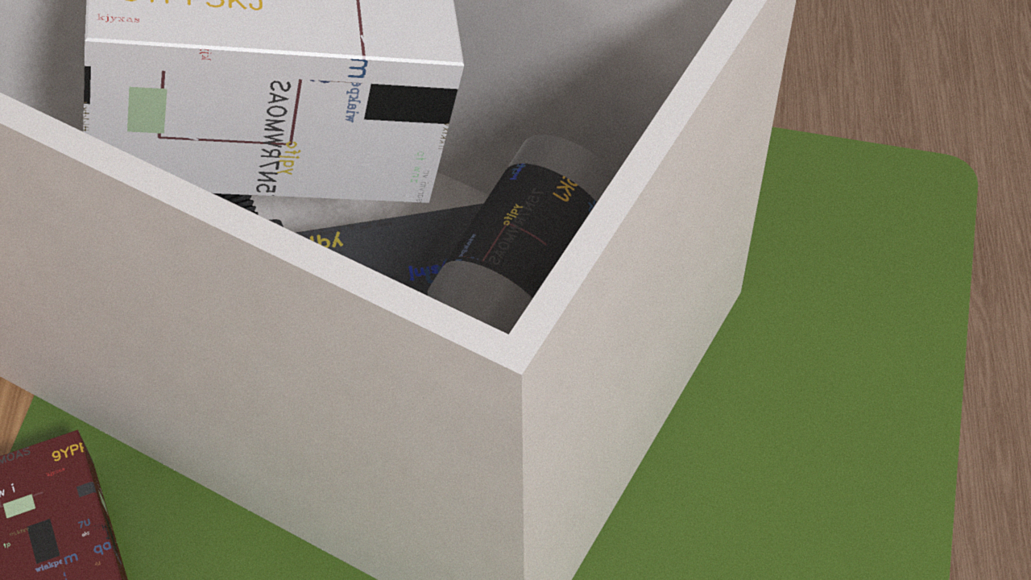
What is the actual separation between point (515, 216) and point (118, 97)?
0.492 ft

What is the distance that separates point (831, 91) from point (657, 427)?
4.496 ft

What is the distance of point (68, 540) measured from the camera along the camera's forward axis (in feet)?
2.13

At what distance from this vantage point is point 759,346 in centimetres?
73.1

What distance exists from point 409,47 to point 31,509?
0.803 ft

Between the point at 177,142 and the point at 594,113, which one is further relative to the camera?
the point at 594,113

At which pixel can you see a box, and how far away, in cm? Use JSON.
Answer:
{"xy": [277, 92], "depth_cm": 58.2}

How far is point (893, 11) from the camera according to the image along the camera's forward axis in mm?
2070

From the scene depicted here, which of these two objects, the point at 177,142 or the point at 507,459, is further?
the point at 177,142

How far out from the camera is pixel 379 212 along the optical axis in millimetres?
771

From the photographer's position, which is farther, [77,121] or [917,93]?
[917,93]

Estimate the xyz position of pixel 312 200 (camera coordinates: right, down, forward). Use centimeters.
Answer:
(-9.6, -4.2, 77.5)

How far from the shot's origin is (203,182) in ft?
2.01

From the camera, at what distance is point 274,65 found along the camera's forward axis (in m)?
0.57

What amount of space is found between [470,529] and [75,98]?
0.29 m

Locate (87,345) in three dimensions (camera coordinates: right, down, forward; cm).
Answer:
(-16.6, 2.2, 63.8)

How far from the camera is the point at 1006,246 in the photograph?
186.9cm

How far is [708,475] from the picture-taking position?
0.70 meters
